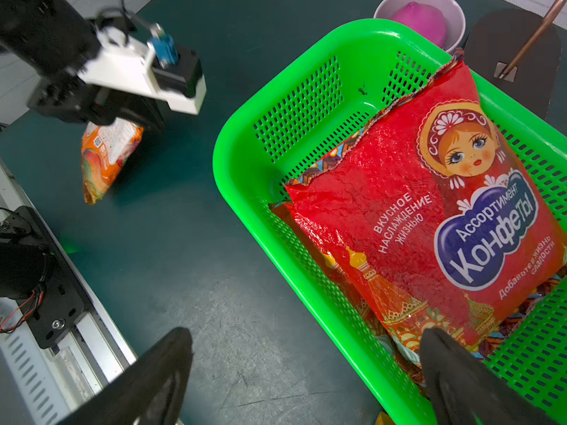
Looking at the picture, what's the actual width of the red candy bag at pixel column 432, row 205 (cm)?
19.0
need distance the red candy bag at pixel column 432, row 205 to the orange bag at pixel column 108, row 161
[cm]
39.8
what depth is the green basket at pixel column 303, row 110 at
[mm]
304
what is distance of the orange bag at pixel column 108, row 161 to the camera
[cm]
32.3
